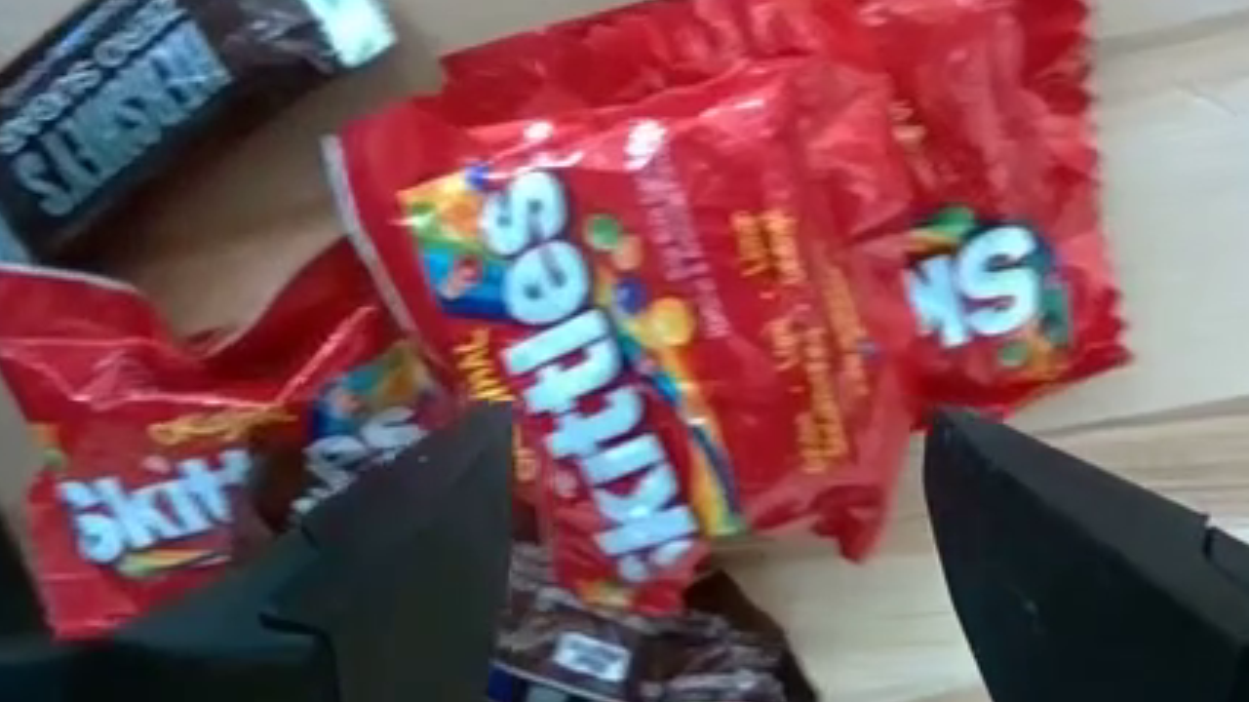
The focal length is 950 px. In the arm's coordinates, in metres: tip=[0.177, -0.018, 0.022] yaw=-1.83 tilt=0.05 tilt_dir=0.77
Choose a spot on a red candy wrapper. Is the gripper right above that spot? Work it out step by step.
Red candy wrapper: at (156, 408)
Where the gripper would land: (723, 428)
Gap right in the picture: about -0.079 m
Gap up in the picture: about -0.005 m (measured in the arm's xy plane; from this camera angle, the point appears above the landing spot)
Picture right, in the arm's axes = (cos(yaw), sin(yaw)) = (cos(-1.83), sin(-1.83)) = (-0.256, -0.967)
Picture up, in the arm's axes = (-sin(yaw), cos(yaw)) = (0.967, -0.256)
Move = gap right * picture right + gap up * picture up = -0.079 * (-0.256, -0.967) + (-0.005) * (0.967, -0.256) = (0.015, 0.078) m
Target = tip + move = (0.177, -0.018) + (0.015, 0.078) = (0.192, 0.060) m
Length of the move = sqrt(0.015^2 + 0.078^2) = 0.079 m
Lined up (within 0.02 m)? 0.079 >= 0.02, so no
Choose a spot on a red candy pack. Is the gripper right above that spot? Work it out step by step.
Red candy pack: at (633, 288)
Where the gripper would land: (723, 428)
Gap right in the picture: about -0.010 m
Gap up in the picture: about 0.016 m
Picture right, in the arm's axes = (cos(yaw), sin(yaw)) = (cos(-1.83), sin(-1.83)) = (-0.256, -0.967)
Picture up, in the arm's axes = (-sin(yaw), cos(yaw)) = (0.967, -0.256)
Move = gap right * picture right + gap up * picture up = -0.010 * (-0.256, -0.967) + 0.016 * (0.967, -0.256) = (0.018, 0.006) m
Target = tip + move = (0.177, -0.018) + (0.018, 0.006) = (0.195, -0.012) m
Length of the move = sqrt(0.018^2 + 0.006^2) = 0.019 m
Lined up (within 0.02 m)? 0.019 < 0.02, so yes
